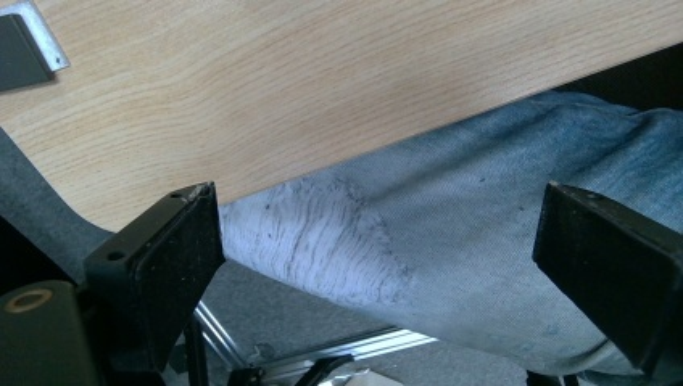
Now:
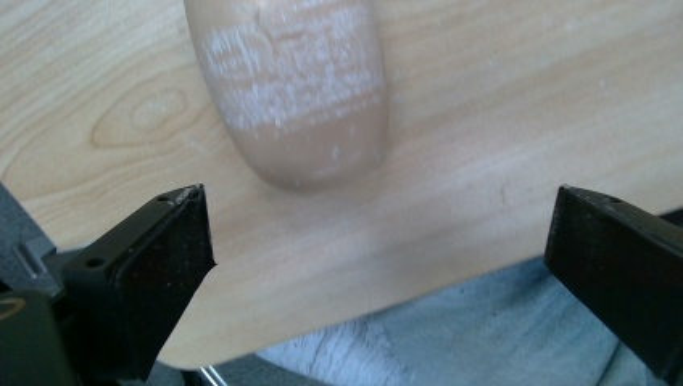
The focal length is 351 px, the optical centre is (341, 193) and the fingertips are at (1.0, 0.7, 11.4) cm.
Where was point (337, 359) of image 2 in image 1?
[321, 256]
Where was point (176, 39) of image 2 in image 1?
out of view
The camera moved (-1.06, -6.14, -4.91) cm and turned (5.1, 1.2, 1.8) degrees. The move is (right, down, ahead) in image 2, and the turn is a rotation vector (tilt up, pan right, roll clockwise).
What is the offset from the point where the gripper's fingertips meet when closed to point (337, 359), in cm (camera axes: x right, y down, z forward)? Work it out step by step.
Same point in image 1: (321, 256)
Lens distortion: small
Corrected for the turn = (321, 256) rotated by (-5.1, -1.2, -1.8) degrees = (316, 290)
Shift in y = 290 - 359 = -69 px
Pixels from centre = 290 - 193 = 97 px
Depth = (focal length * move down - pixels from centre * move ahead) / shift = (351 * (-6.14) - 97 * (-4.91)) / (-69) = (-2155.14 - (-476.27)) / (-69) = -1678.87 / (-69) = 24.3 cm
Right of the camera = (x - centre x) * depth / focal length = (337 - 341) * 24.3 / 351 = -0.3 cm
Down from the camera = (y - centre y) * depth / focal length = (359 - 193) * 24.3 / 351 = 11.5 cm
Offset = (right, down, depth) - fingertips = (-0.3, 11.5, 24.3) - (1.0, 0.7, 11.4) = (-1.3, 10.8, 12.9) cm
Between the fingers? no
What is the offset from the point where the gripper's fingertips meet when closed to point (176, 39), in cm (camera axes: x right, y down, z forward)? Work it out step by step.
Same point in image 1: out of view, so can't triangulate
Depth by eye ≈ 12.4 cm
Right of the camera = (x - centre x) * depth / focal length = (176 - 341) * 12.4 / 351 = -5.8 cm
Down from the camera = (y - centre y) * depth / focal length = (39 - 193) * 12.4 / 351 = -5.4 cm
Offset = (right, down, depth) - fingertips = (-5.8, -5.4, 12.4) - (1.0, 0.7, 11.4) = (-6.8, -6.1, 1.0) cm
Between the fingers? no
